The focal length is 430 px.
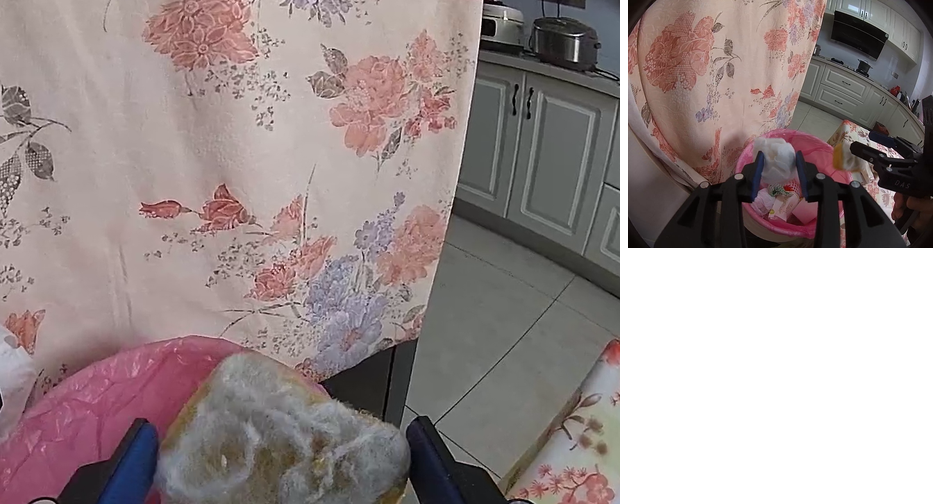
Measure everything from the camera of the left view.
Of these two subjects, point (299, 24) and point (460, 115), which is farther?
point (460, 115)

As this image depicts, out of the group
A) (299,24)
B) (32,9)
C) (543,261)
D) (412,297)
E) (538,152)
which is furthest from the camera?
(543,261)

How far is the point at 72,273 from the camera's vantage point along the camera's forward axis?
0.30 m

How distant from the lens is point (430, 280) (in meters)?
0.64

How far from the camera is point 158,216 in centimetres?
33.8

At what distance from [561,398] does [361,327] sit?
2.832ft

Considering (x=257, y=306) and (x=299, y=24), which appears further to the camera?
(x=257, y=306)

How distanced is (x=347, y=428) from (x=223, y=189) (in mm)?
285

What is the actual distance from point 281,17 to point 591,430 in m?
0.43

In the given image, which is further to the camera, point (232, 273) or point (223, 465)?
point (232, 273)

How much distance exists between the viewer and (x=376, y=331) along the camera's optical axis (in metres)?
0.60

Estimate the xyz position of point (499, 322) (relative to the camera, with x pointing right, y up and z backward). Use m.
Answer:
(0.637, -0.216, -1.321)

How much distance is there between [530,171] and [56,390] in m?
1.75

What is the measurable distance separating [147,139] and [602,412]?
0.44 m

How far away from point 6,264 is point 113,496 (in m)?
0.26

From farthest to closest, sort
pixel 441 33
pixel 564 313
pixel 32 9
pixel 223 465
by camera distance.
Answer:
pixel 564 313, pixel 441 33, pixel 32 9, pixel 223 465

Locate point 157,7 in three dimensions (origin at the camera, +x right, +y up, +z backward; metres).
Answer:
(-0.106, 0.185, -0.264)

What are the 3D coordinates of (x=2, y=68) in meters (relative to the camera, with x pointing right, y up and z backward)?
(-0.198, 0.133, -0.213)

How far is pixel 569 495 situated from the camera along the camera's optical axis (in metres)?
0.24

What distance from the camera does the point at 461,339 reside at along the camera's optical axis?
1.26 meters

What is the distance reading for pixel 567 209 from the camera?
4.853ft

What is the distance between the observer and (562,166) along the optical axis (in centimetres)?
143.2

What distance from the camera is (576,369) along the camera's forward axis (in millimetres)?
1117
